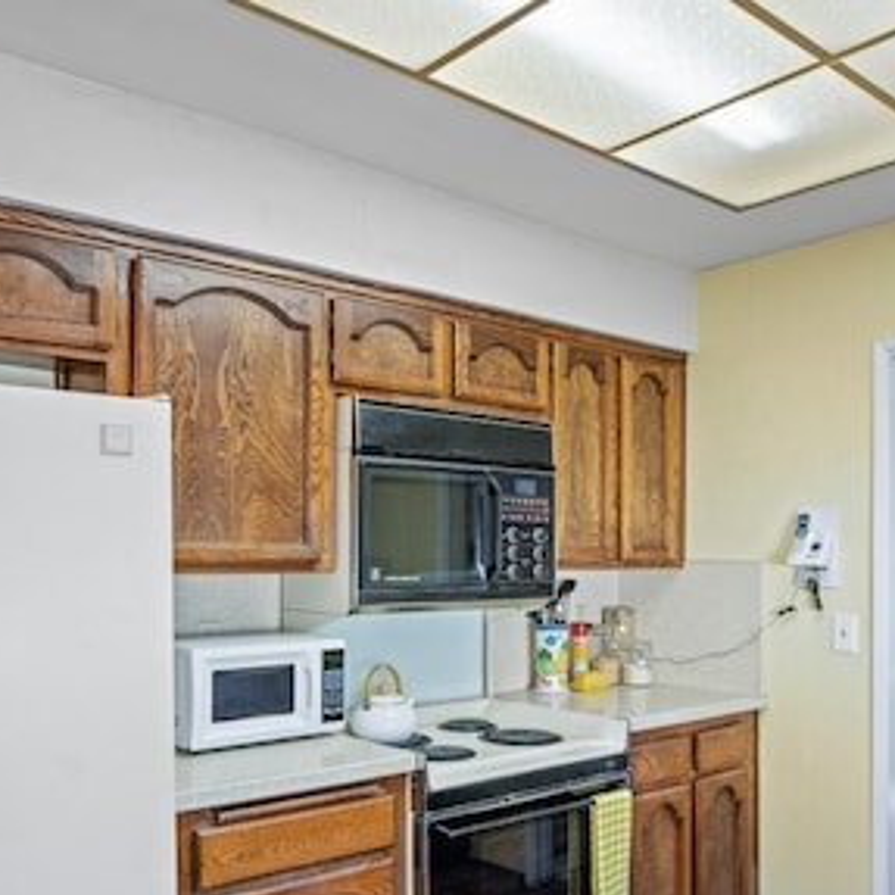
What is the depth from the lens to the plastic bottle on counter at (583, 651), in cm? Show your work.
Edges: (580, 620), (580, 690)
True span across the view ≈ 25.4 cm
Apparent span = 690 - 620 = 70 px
Focal length ≈ 990 px
Depth = focal length · true span / apparent span = 990 · 25.4 / 70 = 359.2 cm
